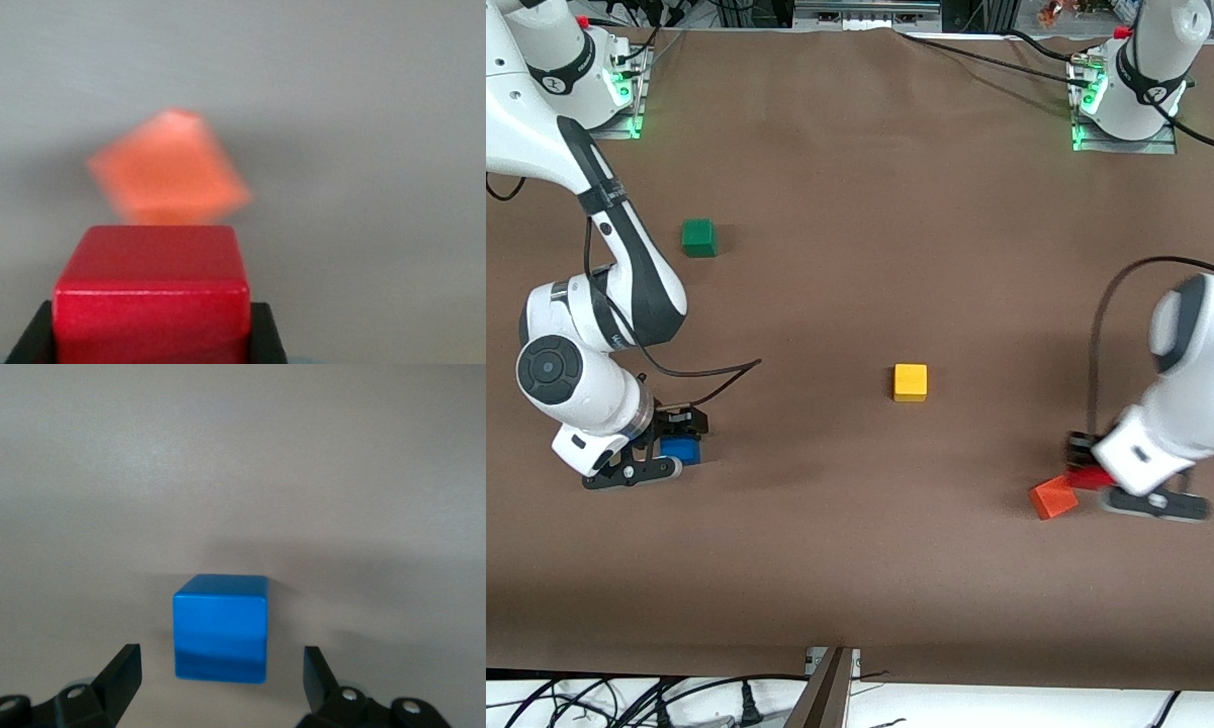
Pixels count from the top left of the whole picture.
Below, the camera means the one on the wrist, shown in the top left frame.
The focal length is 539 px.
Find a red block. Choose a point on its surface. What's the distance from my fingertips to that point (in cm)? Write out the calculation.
Where the fingertips would meet: pixel (154, 330), depth ≈ 16.4 cm
Red block: pixel (150, 331), depth ≈ 13.8 cm
Forward = object depth − fingertip depth = 13.8 − 16.4 = -2.6 cm
Right of the fingertips ≈ 0.0 cm
Down from the fingertips ≈ -1.0 cm
Straight-line distance = √(forward² + right² + down²) = √((-2.6)² + 0.0² + (-1.0)²) = 2.8 cm
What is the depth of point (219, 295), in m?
0.136
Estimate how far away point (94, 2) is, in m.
0.290
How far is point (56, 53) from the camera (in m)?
0.290
